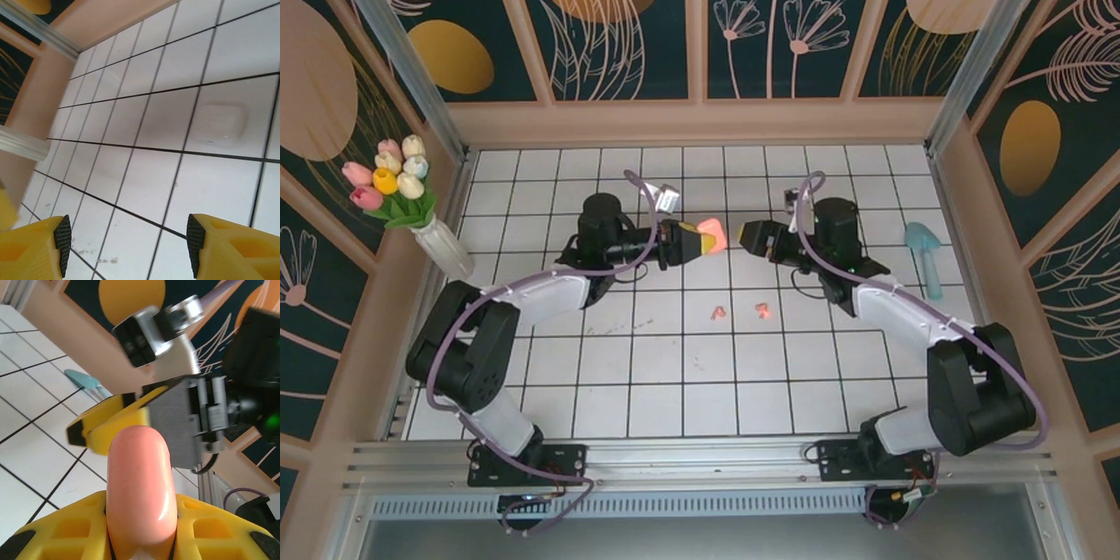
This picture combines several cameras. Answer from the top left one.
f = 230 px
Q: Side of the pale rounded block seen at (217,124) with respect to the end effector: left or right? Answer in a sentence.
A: The pale rounded block seen at (217,124) is positioned to the gripper's right.
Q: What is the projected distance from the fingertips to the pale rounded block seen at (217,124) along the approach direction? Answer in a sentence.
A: In the pointing direction, the distance still to close between the jaws and the pale rounded block seen at (217,124) is 0.177 m.
